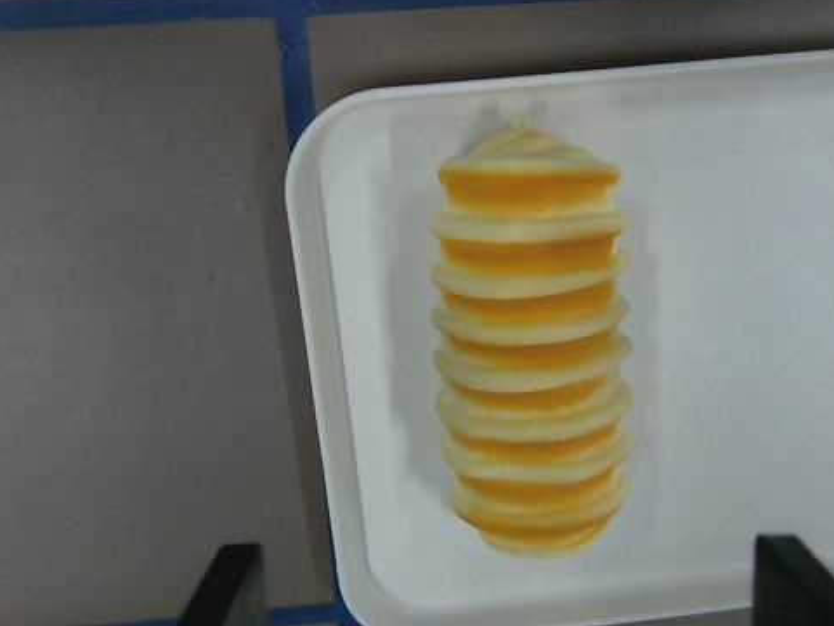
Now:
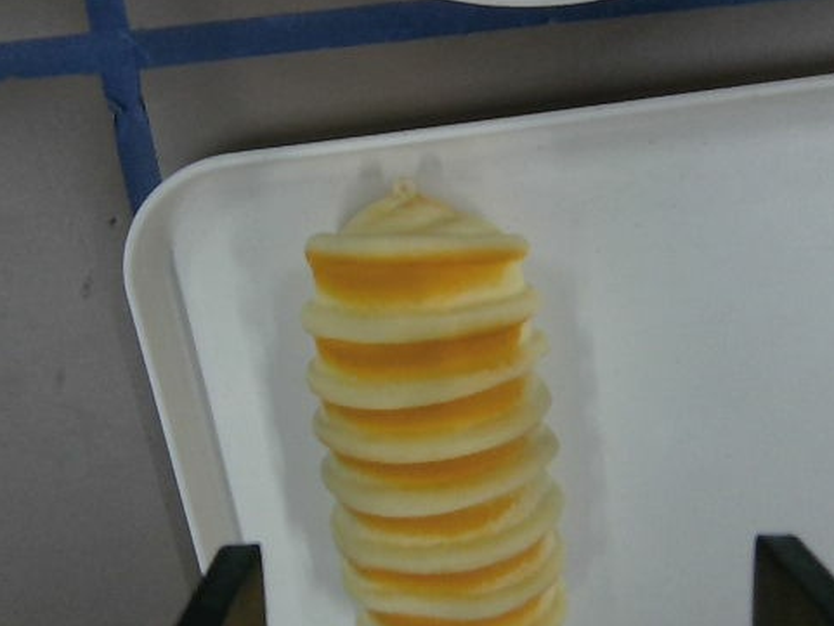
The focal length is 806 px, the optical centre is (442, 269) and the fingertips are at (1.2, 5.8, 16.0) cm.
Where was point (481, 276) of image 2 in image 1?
[588, 193]
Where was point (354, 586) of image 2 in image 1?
[456, 457]
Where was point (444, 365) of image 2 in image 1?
[556, 263]
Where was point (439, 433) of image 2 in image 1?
[546, 321]
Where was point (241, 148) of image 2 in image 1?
[389, 84]
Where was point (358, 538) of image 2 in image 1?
[465, 414]
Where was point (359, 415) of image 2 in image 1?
[481, 304]
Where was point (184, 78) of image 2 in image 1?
[344, 26]
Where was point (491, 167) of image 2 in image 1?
[588, 111]
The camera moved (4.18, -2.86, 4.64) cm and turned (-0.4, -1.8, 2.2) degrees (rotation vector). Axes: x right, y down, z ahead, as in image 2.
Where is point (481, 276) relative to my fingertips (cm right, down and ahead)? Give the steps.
In image 1: (588, 193)
Lens distortion: small
Corrected for the turn = (588, 193) rotated by (0.4, 1.8, -2.2) degrees = (611, 181)
Parallax in x = 611 - 481 = 130 px
Pixels from centre = 611 - 442 = 169 px
Depth = (focal length * move right - pixels from centre * move ahead) / parallax = (806 * 4.18 - 169 * 4.64) / 130 = (3369.08 - 784.16) / 130 = 2584.92 / 130 = 19.9 cm
Right of the camera = (x - centre x) * depth / focal length = (481 - 442) * 19.9 / 806 = 1.0 cm
Down from the camera = (y - centre y) * depth / focal length = (276 - 269) * 19.9 / 806 = 0.2 cm
From the fingertips = (right, down, depth) - fingertips = (1.0, 0.2, 19.9) - (1.2, 5.8, 16.0) = (-0.2, -5.6, 3.9) cm
Is that point where the fingertips would close? no
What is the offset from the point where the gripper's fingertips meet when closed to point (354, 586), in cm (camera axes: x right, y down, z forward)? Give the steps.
In image 1: (456, 457)
Lens distortion: small
Corrected for the turn = (456, 457) rotated by (0.4, 1.8, -2.2) degrees = (488, 450)
Parallax in y = 450 - 586 = -136 px
Pixels from centre = 450 - 269 = 181 px
Depth = (focal length * move down - pixels from centre * move ahead) / parallax = (806 * (-2.86) - 181 * 4.64) / (-136) = (-2305.16 - 839.84) / (-136) = -3145 / (-136) = 23.1 cm
Right of the camera = (x - centre x) * depth / focal length = (354 - 442) * 23.1 / 806 = -2.5 cm
Down from the camera = (y - centre y) * depth / focal length = (586 - 269) * 23.1 / 806 = 9.1 cm
From the fingertips = (right, down, depth) - fingertips = (-2.5, 9.1, 23.1) - (1.2, 5.8, 16.0) = (-3.7, 3.3, 7.1) cm
Is that point where the fingertips would close? no
